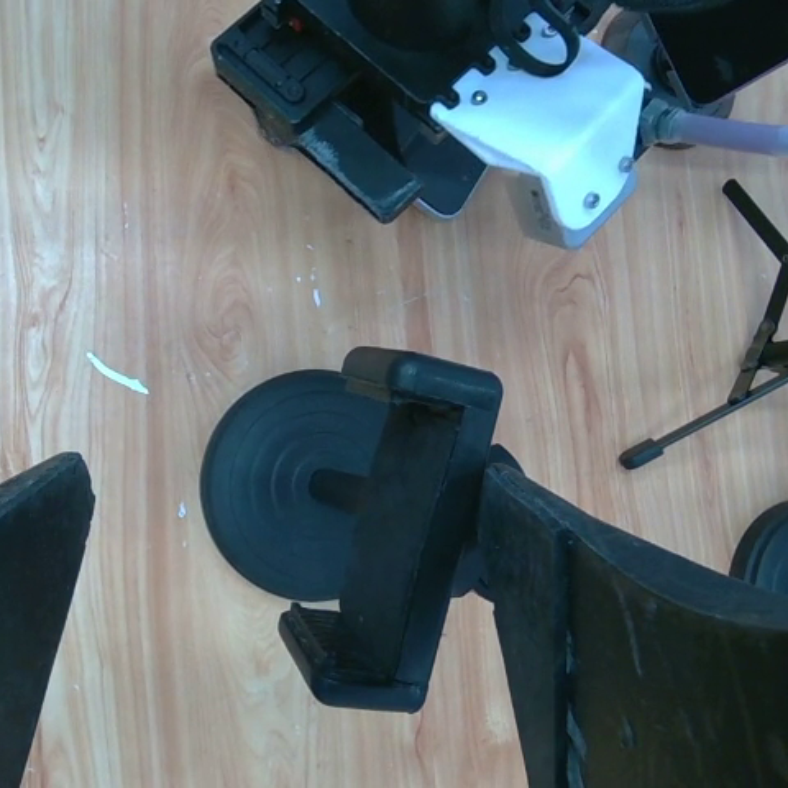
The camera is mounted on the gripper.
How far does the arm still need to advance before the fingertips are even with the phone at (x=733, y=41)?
approximately 10.9 in
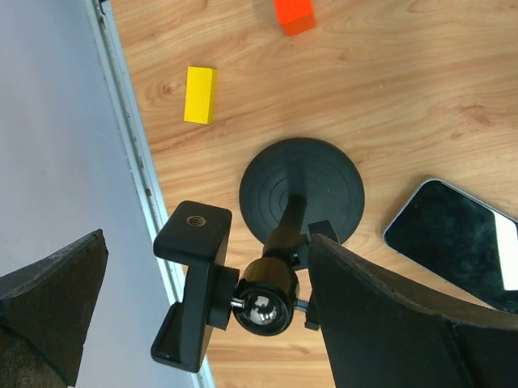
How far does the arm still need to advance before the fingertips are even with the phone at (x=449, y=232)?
approximately 3.1 in
